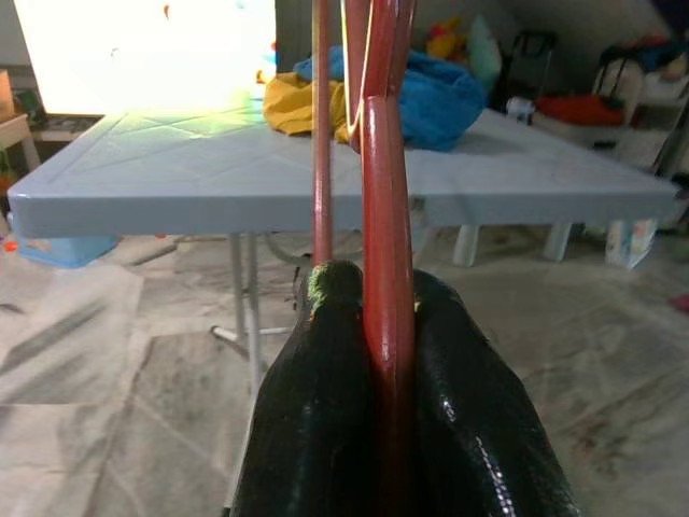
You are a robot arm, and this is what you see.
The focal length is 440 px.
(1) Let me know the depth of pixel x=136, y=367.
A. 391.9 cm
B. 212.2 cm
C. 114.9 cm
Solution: C
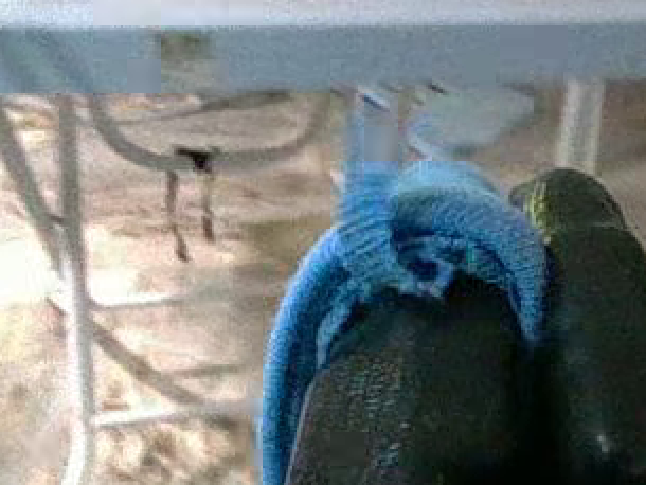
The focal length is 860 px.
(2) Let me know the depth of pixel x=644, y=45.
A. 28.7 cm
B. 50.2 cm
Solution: B
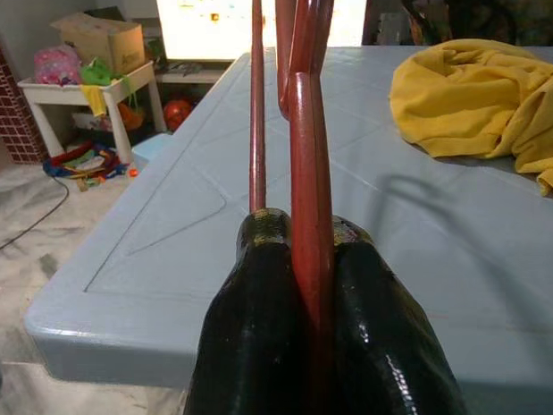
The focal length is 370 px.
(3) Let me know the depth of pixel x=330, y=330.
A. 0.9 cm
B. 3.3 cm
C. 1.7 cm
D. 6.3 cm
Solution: D
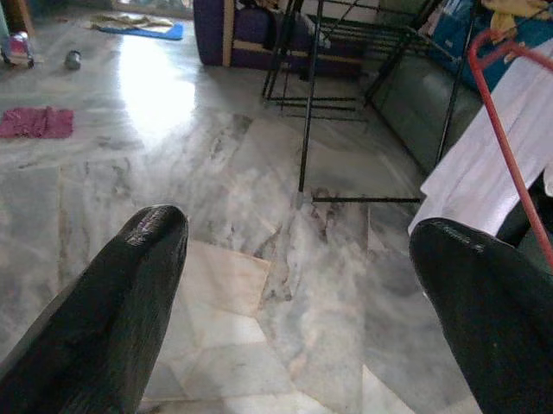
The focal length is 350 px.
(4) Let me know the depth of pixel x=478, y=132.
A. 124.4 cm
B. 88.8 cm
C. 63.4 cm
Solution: B
